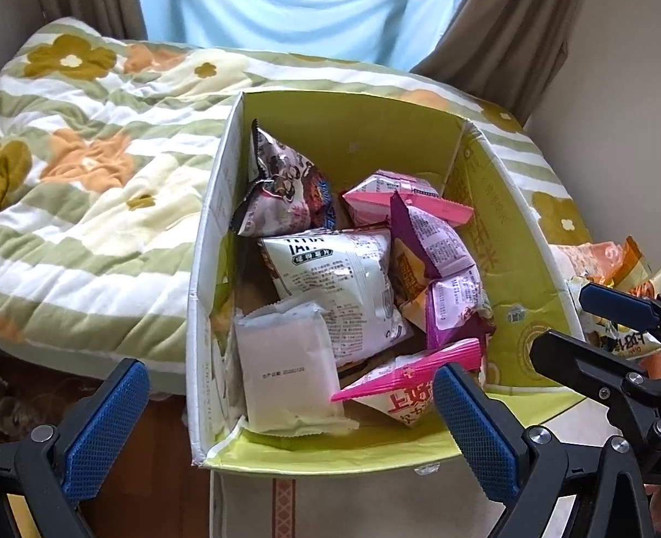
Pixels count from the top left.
Q: Locate a plain white packet with one point. Format: JSON
A: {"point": [286, 370]}
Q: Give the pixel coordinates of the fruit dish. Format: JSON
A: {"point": null}
Q: Work out how far the spot at column 274, row 208 is from the camera's viewpoint. In cm, please. No need to be exact. Format: JSON
A: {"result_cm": 26}
Q: Find a flowered quilt. Give the pixel, then the depth in cm. Format: JSON
A: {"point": [46, 194], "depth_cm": 48}
Q: Now determine: the spot at column 48, row 149 or the spot at column 198, row 35, which is farther from the camera? Format: JSON
A: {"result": "spot at column 198, row 35"}
Q: Estimate how far the spot at column 209, row 22 lies from the floor near column 142, row 516 in the physical scene. In cm, please. No need to be exact. Format: JSON
A: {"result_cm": 176}
Q: Locate the yellow-green cardboard box and estimate the distance from the camera (cm). Format: JSON
A: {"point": [505, 272], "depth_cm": 28}
